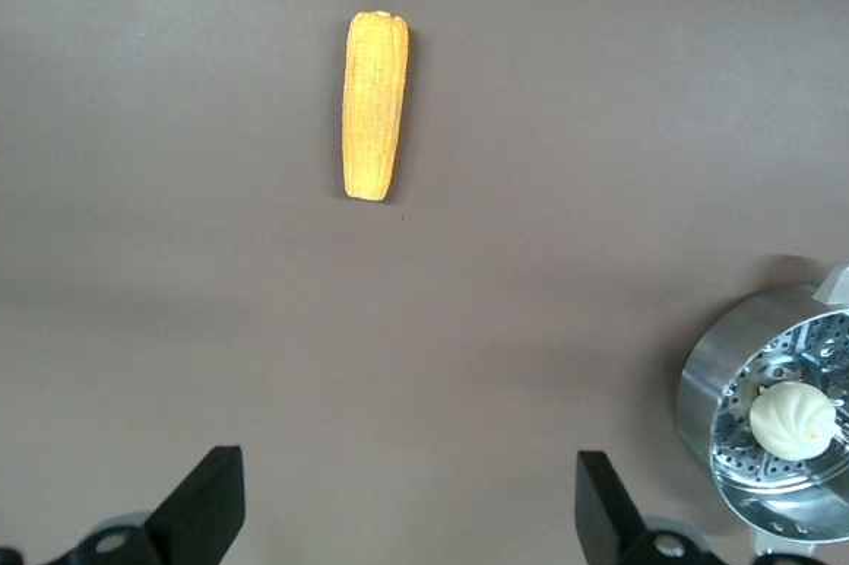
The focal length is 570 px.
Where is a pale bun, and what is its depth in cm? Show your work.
Location: (798, 419)
Edges: (766, 449), (821, 393)
Span in pixels = √((821 − 766)² + (449 − 393)²) = 78 px
Real span ≈ 7.8 cm
Depth = focal length × real span ÷ span in pixels = 570 × 7.8 ÷ 78 = 57.0 cm
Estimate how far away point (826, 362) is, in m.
0.58
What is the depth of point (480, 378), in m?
0.57
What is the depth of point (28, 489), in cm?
58.2
